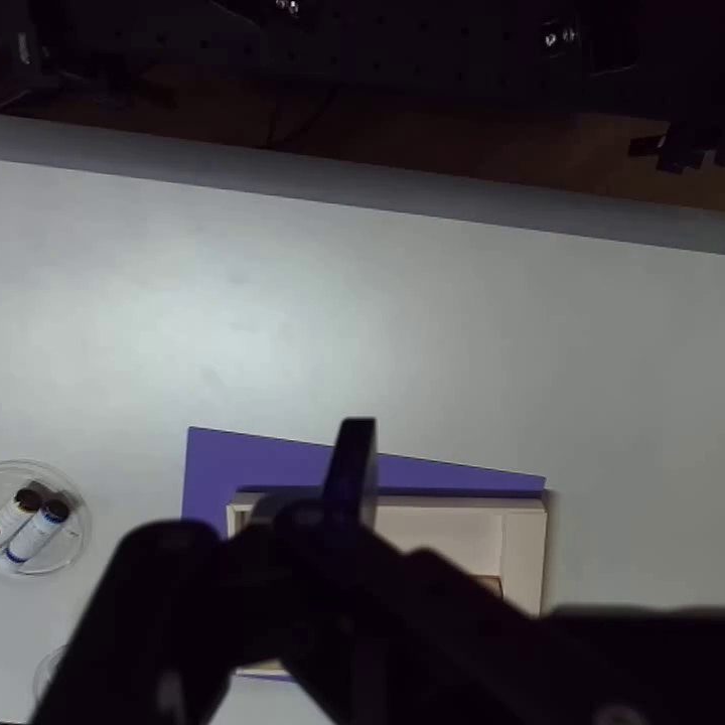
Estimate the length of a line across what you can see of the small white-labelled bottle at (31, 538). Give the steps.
Actual span ~ 8.1 cm
Opposite edges: (5, 567), (64, 503)
Span in pixels = sqrt((64 - 5)**2 + (567 - 503)**2) = 87 px
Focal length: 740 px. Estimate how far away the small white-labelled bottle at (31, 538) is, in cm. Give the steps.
Distance = focal length * actual span / span in pixels = 740 * 8.1 / 87 = 68.9 cm
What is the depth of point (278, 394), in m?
0.656
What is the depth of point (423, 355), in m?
0.648
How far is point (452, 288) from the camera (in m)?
0.633
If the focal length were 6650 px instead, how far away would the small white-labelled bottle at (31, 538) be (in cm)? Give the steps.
Distance = focal length * actual span / span in pixels = 6650 * 8.1 / 87 = 619.1 cm
